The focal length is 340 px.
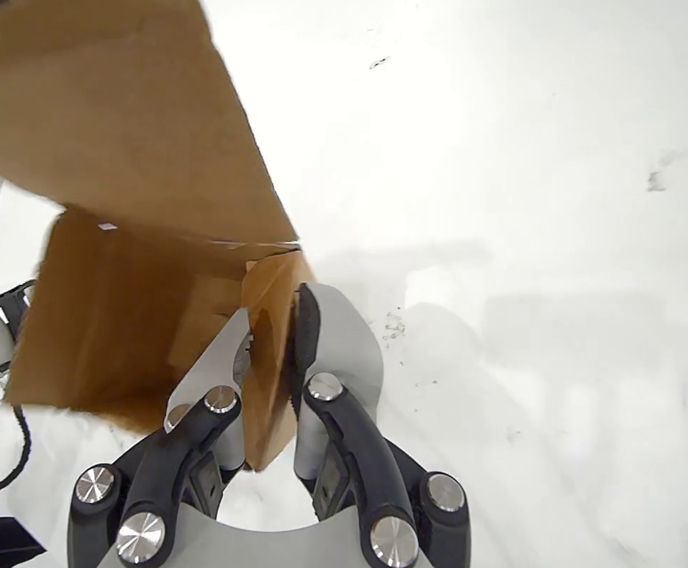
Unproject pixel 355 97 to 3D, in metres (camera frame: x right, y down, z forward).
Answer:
(0.004, -0.120, 0.233)

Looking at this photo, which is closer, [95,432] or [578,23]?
[578,23]

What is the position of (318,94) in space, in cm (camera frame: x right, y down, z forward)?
(-2.1, -13.0, 24.3)

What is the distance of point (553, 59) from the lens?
0.193 m

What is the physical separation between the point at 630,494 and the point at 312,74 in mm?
295

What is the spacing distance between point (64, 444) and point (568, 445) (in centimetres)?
41.6

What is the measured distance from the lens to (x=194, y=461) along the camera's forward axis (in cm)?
6.6

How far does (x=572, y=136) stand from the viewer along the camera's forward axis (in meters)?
0.184

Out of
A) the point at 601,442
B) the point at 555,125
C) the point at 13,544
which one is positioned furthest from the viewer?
the point at 13,544

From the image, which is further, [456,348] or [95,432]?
[95,432]

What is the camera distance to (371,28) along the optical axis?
0.774 ft

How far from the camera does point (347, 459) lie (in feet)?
0.231

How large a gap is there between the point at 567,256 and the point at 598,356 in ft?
0.153

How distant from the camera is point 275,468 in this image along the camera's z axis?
8.16 inches

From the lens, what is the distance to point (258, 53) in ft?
0.889

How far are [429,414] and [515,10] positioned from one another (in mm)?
226

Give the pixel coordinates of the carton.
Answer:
(97, 225)

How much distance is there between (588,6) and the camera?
191 millimetres
